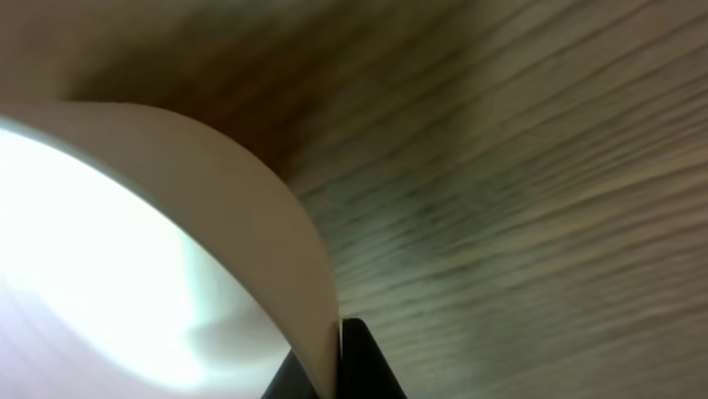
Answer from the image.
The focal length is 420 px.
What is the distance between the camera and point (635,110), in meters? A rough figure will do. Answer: 0.15 meters.
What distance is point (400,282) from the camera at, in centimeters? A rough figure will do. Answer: 18 centimeters.
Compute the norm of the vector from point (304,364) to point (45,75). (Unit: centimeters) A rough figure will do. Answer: 15 centimeters.
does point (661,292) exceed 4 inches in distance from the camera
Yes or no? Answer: Yes.
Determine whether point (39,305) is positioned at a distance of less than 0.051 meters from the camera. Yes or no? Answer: No.
